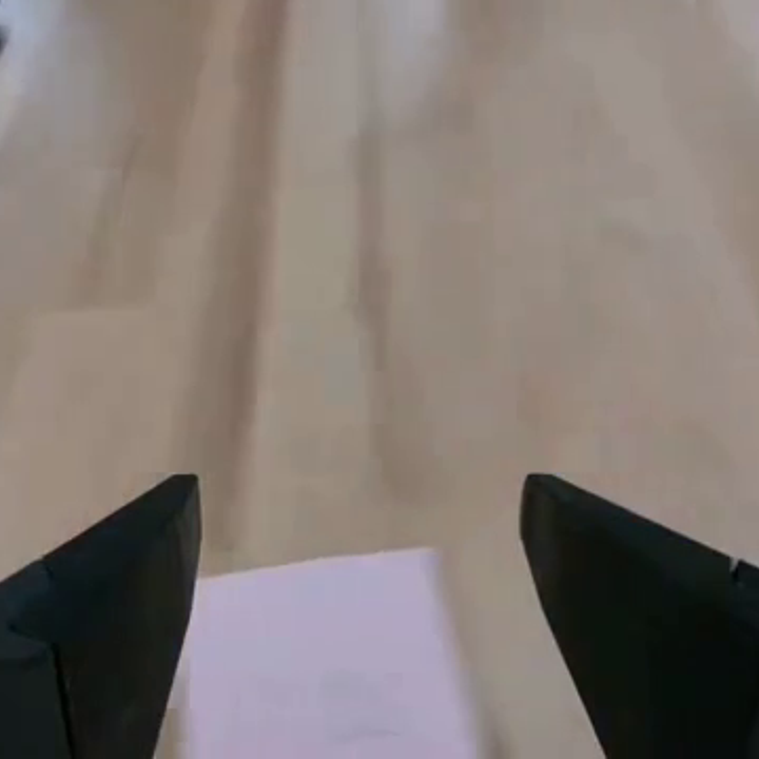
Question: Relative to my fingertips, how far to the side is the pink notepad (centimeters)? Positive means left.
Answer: 0.2

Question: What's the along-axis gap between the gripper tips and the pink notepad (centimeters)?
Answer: 4.6

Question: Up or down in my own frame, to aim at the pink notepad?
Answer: down

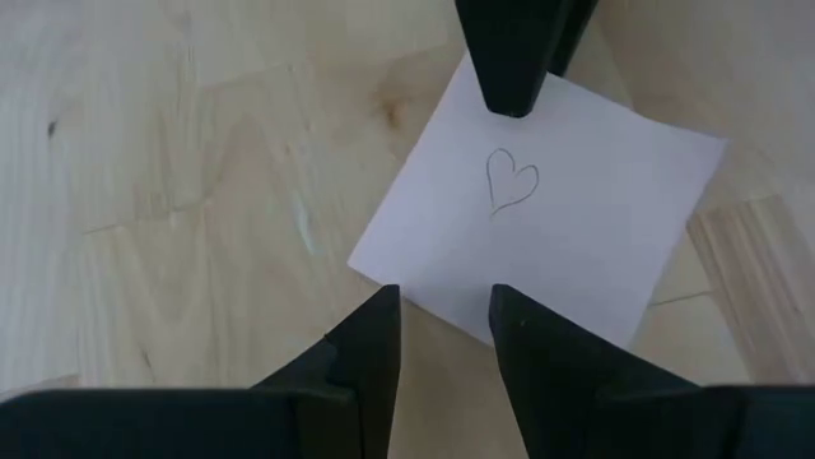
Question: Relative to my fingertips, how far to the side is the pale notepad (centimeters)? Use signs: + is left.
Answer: -2.3

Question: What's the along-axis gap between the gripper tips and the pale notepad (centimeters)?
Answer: 0.6

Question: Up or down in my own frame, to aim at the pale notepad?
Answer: up

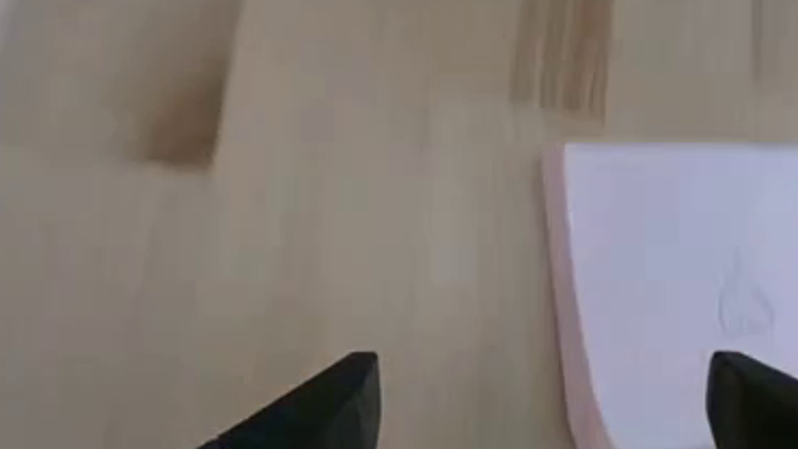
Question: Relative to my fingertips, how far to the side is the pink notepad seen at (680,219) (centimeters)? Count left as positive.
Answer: -4.2

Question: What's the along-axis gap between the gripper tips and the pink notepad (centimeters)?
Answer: 7.7

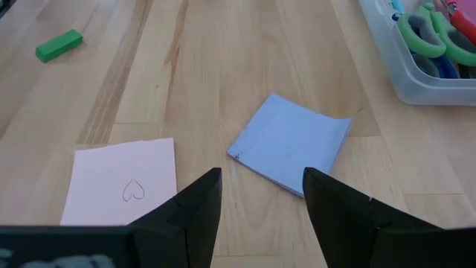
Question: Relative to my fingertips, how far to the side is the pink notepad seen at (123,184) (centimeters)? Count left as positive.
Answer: 9.3

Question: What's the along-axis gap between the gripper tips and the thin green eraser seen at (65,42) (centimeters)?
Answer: 18.7

